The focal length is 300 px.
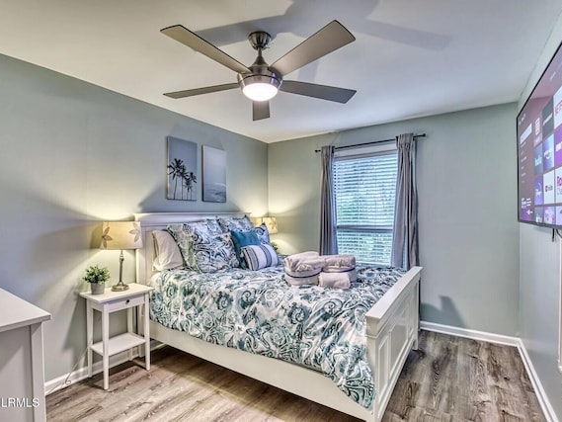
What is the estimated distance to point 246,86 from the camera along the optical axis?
1930 millimetres

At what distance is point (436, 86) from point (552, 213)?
161 cm

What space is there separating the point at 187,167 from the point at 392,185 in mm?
2537

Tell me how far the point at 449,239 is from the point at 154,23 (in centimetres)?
346

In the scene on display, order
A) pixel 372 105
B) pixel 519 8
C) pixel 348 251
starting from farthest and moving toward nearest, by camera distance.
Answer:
pixel 348 251 > pixel 372 105 > pixel 519 8

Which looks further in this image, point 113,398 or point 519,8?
point 113,398

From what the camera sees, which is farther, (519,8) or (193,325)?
(193,325)

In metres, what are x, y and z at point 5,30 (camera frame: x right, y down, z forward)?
(-1.72, -1.13, 1.86)

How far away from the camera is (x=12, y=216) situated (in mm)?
2175

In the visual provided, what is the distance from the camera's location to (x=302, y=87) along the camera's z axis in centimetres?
206

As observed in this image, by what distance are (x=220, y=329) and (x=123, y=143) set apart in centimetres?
197

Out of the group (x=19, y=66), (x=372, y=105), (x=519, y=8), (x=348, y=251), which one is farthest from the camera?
(x=348, y=251)

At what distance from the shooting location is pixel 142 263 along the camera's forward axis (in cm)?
293

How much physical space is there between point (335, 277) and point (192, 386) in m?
1.43

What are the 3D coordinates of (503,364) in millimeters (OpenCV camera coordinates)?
(2002, 1380, 2766)

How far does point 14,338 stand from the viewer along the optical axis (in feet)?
4.01

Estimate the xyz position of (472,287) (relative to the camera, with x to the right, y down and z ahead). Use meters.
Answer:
(2.09, 0.83, 3.35)

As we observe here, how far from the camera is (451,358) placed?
2.88 metres

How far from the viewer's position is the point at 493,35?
1.98m

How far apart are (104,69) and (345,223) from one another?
10.5 ft

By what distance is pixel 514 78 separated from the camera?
103 inches

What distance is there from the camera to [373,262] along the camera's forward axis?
13.1 feet

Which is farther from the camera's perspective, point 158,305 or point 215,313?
point 158,305
